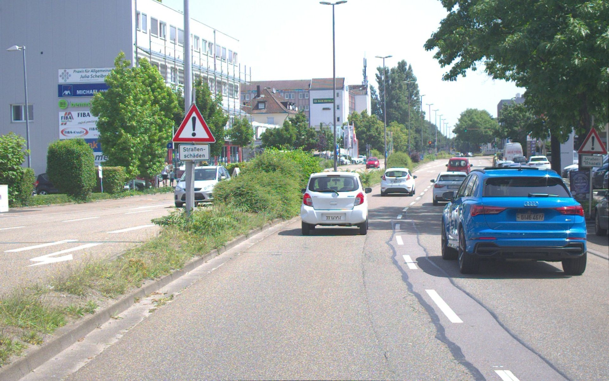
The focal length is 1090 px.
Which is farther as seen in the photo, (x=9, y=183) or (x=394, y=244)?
(x=9, y=183)

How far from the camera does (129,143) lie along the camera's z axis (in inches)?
2322

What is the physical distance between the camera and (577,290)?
14389 millimetres

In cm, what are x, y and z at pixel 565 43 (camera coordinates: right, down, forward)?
(643, -346, 2656)

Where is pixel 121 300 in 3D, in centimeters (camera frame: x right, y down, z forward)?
(-197, 123, 1177)

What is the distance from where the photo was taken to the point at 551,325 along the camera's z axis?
11.0 metres

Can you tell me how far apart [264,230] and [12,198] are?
18763mm

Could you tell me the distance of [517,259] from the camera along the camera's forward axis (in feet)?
49.4

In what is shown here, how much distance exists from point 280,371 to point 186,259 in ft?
26.5

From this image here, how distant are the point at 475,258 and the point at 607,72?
12126 millimetres

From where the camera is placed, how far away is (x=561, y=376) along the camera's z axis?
835cm

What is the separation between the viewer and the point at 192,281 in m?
15.4

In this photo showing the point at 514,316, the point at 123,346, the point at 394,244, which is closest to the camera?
the point at 123,346

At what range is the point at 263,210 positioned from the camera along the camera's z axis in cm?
3100

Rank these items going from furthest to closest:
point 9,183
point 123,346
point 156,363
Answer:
point 9,183 → point 123,346 → point 156,363

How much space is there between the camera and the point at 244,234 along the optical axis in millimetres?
23287

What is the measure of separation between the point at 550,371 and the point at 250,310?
4.52 m

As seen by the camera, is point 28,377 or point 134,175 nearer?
point 28,377

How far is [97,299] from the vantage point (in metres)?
11.3

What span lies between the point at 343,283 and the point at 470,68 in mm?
29371

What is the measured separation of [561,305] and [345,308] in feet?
8.49

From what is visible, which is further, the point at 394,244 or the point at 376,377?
the point at 394,244

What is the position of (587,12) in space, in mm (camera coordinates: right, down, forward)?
(7858, -4758, 29936)
